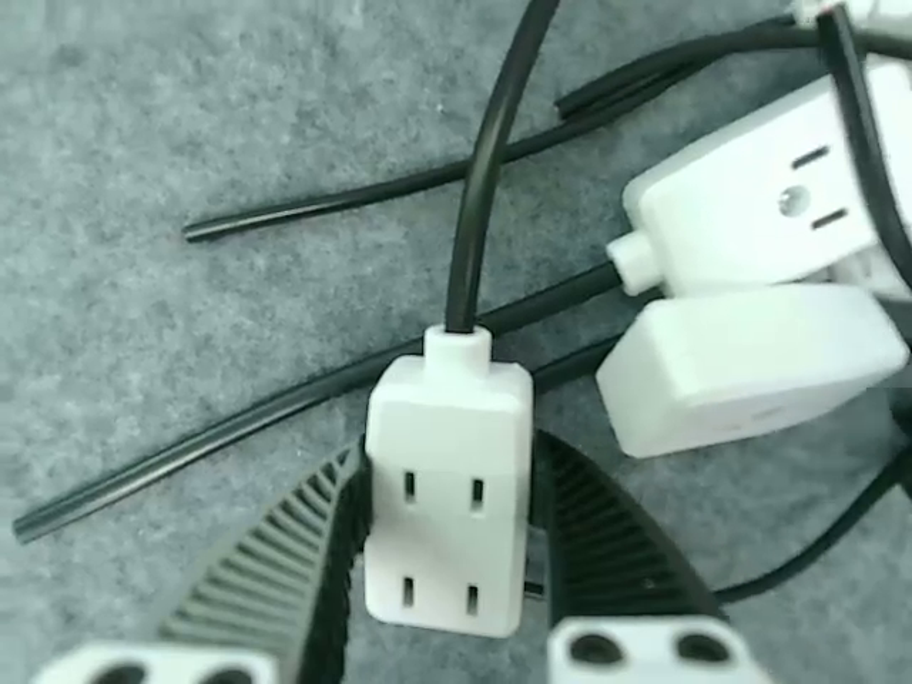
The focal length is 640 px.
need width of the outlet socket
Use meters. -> 0.027 metres.
